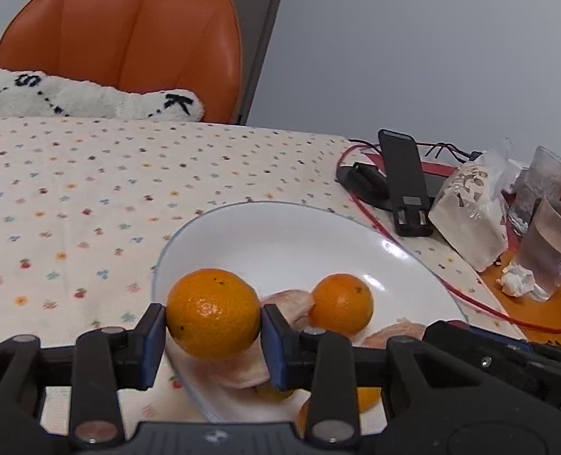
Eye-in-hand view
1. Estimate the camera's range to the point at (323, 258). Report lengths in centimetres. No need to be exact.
30 centimetres
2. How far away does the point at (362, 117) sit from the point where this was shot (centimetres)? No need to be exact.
124 centimetres
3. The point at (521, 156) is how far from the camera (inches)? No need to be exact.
31 inches
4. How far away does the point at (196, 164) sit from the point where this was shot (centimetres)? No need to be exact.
39 centimetres
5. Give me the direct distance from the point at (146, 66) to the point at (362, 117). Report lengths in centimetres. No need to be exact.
75 centimetres
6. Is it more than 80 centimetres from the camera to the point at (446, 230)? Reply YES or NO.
NO
